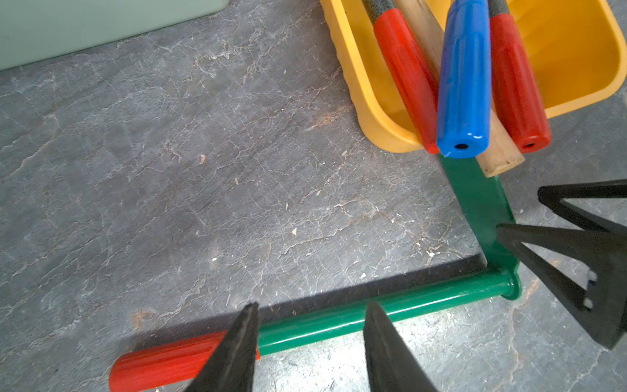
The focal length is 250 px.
Query: How far off is the spot at pixel (35,322) from whoever took this picture (inches)?
Result: 8.2 inches
Query: Given the spot at pixel (323,42) and the spot at pixel (192,238), return the one closer to the camera.
Result: the spot at pixel (192,238)
Query: The green shaft at pixel (412,303) from the spot at pixel (512,305), distance (inches)?
Result: 4.5 inches
Query: From where this photo was taken, how far away is the spot at pixel (480,86) (inches)?
Result: 5.4 inches
Query: I'd like the distance from the camera to the green shaft at pixel (412,303). Answer in inches.
Result: 8.6 inches
Query: In this photo, does the spot at pixel (237,148) lie less than 16 inches from the point the shot was taken from? (yes/no)
Result: yes
